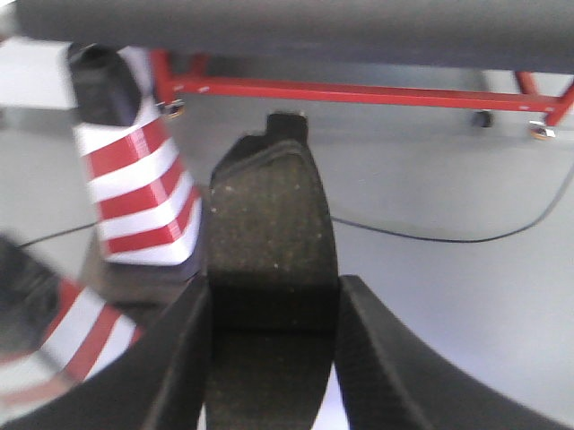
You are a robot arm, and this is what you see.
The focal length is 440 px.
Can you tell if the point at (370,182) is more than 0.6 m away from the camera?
yes
